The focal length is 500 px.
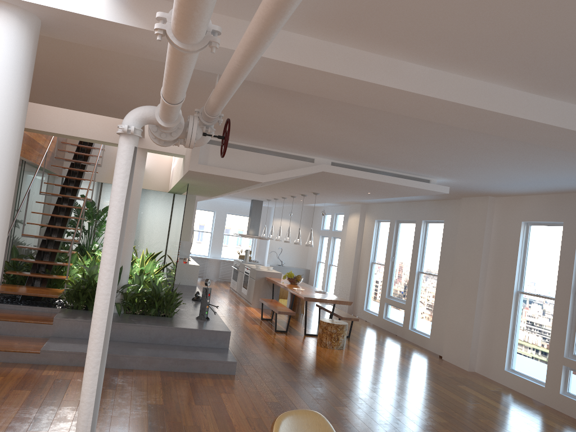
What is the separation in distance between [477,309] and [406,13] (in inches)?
246

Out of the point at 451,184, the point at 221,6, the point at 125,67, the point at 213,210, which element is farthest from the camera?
the point at 213,210

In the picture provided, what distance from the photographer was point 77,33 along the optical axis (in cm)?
276

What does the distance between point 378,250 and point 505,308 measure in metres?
4.50

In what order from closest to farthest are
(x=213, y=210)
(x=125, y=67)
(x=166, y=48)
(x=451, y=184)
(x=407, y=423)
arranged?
(x=166, y=48), (x=125, y=67), (x=407, y=423), (x=451, y=184), (x=213, y=210)

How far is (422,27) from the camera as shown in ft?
8.21

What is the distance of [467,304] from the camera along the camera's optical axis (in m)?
7.86

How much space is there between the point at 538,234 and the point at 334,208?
7.65 meters

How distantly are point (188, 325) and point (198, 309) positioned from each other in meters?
1.33

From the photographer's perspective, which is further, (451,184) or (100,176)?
(100,176)

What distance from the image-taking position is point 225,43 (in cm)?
268

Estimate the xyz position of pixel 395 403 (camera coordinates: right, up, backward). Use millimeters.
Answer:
(1191, -2074, -5516)

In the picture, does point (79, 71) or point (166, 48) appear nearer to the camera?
point (166, 48)

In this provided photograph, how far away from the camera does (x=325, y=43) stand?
2835 mm

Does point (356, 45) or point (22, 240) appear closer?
point (356, 45)

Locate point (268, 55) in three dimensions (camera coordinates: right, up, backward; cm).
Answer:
(-11, 88, -274)

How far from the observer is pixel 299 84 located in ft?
10.3

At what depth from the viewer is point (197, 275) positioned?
10.5 metres

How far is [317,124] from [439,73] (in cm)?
161

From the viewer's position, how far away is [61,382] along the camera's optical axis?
474cm

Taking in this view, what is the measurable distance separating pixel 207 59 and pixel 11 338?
4365 millimetres

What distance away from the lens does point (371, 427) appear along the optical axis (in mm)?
4685

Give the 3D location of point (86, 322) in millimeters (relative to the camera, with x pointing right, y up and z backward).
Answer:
(-2373, -1258, -5885)
